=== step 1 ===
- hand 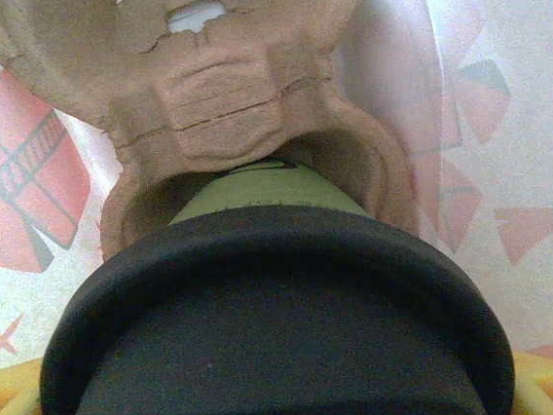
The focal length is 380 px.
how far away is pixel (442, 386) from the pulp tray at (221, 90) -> 9.6 centimeters
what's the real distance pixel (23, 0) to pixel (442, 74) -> 15.2 centimeters
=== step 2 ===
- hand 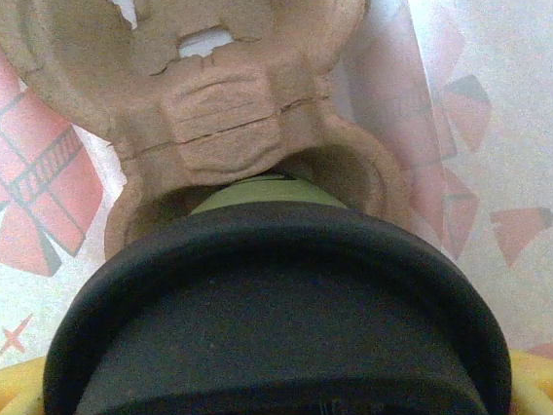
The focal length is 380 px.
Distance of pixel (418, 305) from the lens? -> 6.7 centimeters
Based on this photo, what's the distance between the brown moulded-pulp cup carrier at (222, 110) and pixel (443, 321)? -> 9.2 centimeters
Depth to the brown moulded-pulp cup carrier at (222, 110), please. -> 12.7 centimeters
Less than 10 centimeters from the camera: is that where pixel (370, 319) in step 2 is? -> yes
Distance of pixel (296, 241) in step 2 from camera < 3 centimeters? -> no
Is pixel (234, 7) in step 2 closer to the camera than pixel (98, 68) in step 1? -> no
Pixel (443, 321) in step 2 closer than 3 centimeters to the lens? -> no
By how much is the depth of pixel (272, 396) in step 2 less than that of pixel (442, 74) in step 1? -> 11.2 centimeters
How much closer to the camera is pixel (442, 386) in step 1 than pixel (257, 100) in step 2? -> 7.5 centimeters
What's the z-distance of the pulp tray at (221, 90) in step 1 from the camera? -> 11.6 centimeters
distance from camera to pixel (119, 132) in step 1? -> 11.6 centimeters
